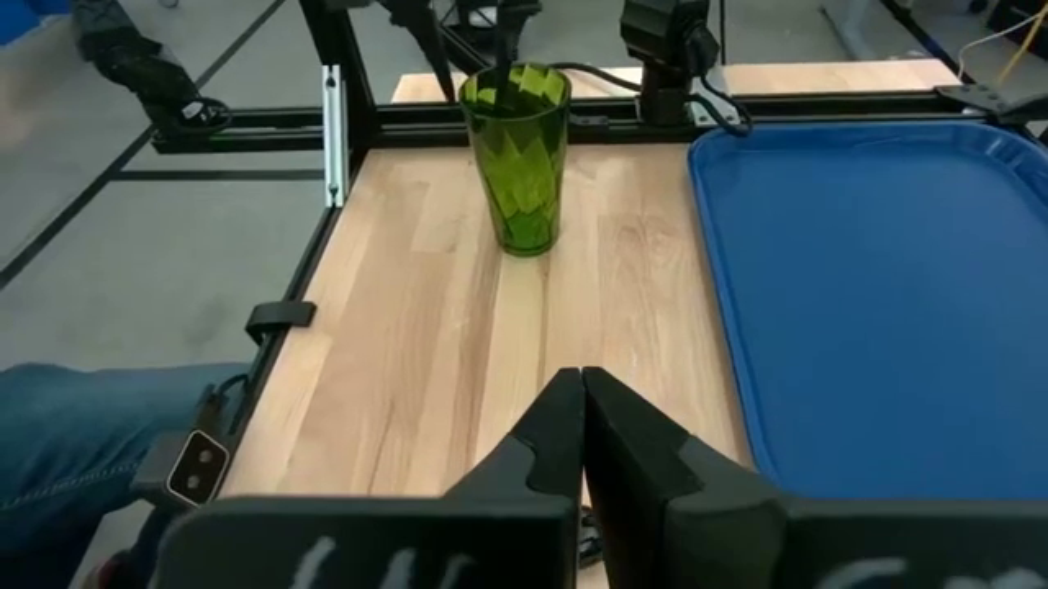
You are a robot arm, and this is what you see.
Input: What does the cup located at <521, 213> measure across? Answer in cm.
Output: Around 7.3 cm, I'd say.
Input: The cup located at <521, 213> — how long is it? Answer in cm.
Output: close to 15.6 cm
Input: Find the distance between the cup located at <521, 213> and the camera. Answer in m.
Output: About 0.466 m from the camera.
